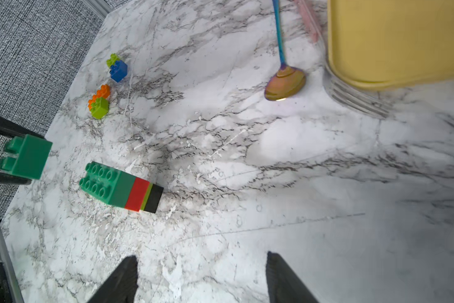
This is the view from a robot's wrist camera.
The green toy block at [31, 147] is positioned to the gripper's left.
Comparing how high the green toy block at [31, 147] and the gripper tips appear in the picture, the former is higher.
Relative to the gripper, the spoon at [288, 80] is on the right.
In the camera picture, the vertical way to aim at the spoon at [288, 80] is up.
